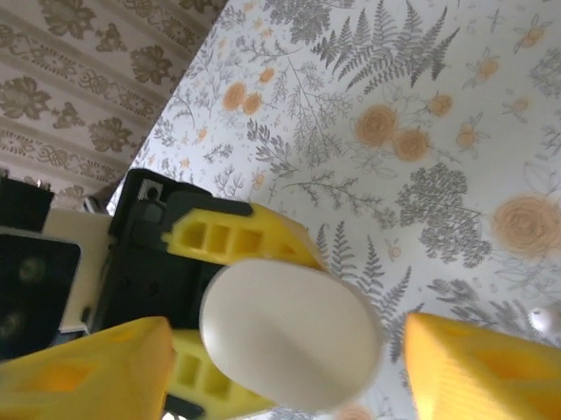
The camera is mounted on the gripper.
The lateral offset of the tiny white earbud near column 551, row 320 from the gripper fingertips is 6.2 in right.
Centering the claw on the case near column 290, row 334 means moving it 0.0 in right and 0.6 in down.
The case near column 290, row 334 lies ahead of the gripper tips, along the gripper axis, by 0.5 in.
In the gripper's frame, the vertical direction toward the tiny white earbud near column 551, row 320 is down.
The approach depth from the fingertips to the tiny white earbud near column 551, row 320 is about 3.6 in.
